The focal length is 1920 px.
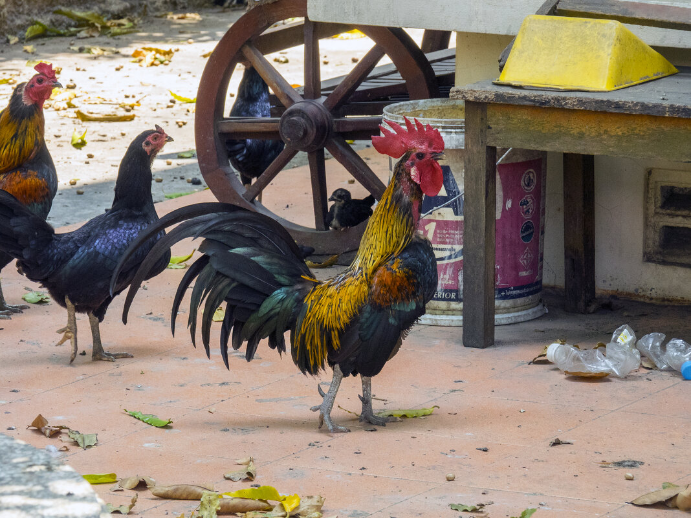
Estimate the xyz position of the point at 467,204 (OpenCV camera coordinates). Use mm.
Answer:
(615, -277, 9656)

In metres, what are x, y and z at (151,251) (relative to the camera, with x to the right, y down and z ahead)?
(-0.77, -0.03, 7.63)

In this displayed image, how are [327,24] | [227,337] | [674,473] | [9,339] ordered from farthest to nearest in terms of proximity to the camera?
[327,24], [9,339], [227,337], [674,473]

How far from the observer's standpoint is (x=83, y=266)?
946 cm

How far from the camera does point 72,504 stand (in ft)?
14.5

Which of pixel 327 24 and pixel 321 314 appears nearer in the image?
pixel 321 314

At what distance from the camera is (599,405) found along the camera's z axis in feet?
27.8

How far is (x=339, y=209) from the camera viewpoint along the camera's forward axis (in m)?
12.4

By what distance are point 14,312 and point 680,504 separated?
235 inches

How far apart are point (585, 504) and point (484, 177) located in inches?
132

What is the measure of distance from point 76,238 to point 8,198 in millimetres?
529

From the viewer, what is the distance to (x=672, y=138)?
8.46 metres

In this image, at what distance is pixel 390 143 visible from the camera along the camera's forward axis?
7.95 metres

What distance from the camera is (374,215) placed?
8102 millimetres

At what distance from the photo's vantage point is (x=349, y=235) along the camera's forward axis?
12.4m

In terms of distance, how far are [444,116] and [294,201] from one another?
4.42 meters

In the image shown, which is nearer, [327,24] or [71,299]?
[71,299]

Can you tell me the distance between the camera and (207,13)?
1313 inches

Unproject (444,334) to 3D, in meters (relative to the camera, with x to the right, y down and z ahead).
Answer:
(0.54, 0.41, 10.55)

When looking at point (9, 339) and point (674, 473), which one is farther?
point (9, 339)

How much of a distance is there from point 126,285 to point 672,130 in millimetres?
3012

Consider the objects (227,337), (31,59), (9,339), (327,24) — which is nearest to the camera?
(227,337)

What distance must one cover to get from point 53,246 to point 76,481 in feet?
16.3
